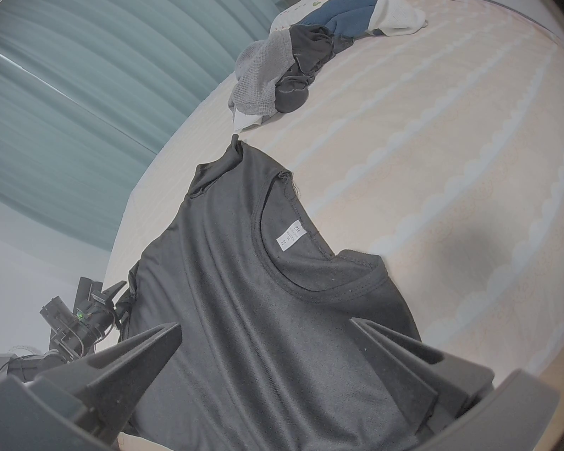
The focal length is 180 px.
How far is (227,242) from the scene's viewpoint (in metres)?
0.236

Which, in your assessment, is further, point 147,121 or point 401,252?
point 147,121

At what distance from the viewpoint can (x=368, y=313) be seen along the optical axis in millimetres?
121

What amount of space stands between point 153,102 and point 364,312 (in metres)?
1.666

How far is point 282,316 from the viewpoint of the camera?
15.6 cm

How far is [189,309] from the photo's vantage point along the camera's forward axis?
22.5 cm

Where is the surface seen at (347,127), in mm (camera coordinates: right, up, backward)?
(85, 123, -213)

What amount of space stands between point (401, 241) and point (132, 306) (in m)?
0.545

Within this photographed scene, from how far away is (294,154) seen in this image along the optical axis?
243mm

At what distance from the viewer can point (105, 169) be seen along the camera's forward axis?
1.149m

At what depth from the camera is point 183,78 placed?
39.08 inches

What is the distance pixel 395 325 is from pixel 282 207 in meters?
0.159

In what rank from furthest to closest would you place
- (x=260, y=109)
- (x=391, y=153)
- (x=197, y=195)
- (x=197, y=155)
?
(x=197, y=155), (x=197, y=195), (x=260, y=109), (x=391, y=153)

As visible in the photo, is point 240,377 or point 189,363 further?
point 189,363

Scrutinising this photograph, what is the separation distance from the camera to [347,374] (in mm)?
107

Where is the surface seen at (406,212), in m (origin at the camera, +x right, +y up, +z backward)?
(0.105, 0.011, -0.140)

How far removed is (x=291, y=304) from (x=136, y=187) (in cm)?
146.1

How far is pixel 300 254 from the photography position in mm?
177

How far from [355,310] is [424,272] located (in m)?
0.059

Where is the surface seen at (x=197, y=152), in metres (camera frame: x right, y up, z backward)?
(-0.241, 0.215, -0.482)

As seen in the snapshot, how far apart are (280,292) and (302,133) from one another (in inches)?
8.53

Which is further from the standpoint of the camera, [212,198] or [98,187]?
[98,187]

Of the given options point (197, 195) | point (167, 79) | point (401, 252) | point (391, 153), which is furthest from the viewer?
point (167, 79)
